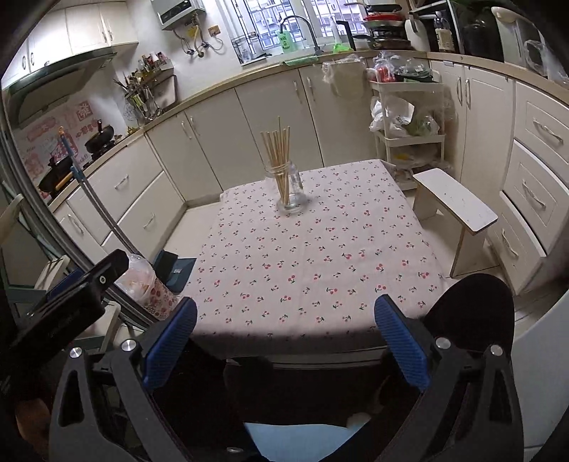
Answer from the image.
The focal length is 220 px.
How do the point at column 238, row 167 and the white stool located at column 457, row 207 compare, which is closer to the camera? the white stool located at column 457, row 207
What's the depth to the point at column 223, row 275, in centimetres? 44.0 cm
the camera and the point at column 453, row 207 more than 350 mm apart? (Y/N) Y
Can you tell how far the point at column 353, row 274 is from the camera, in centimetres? 35.8 cm
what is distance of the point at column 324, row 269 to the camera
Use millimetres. 385 mm
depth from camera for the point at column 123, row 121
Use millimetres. 1418 mm
